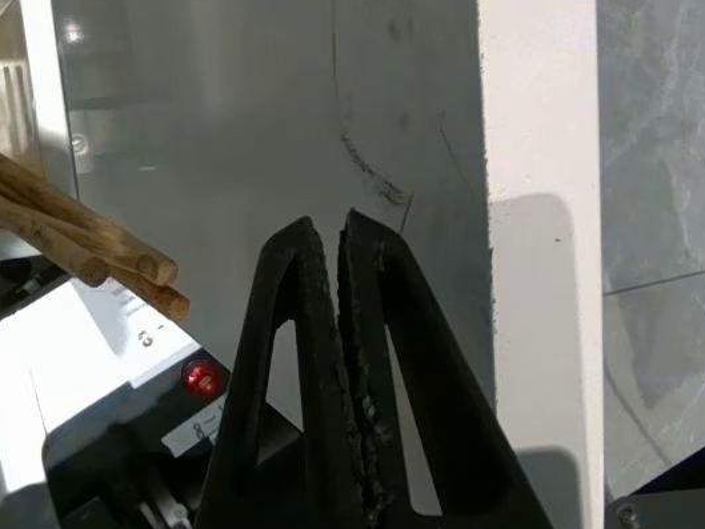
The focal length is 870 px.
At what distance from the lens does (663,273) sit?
51.97 inches

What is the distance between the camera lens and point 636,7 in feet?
3.779

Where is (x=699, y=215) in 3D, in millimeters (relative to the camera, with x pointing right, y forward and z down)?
(496, 1319, -70)

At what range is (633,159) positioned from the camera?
122.7cm

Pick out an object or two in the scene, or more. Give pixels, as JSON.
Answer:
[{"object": "white utensil caddy", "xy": [41, 67]}, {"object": "wooden chopsticks", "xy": [28, 207]}]

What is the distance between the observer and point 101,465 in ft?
2.134

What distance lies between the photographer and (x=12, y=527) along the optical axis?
641mm

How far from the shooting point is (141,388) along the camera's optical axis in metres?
0.647

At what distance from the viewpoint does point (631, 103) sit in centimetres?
119.6

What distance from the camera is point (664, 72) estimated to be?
47.54 inches
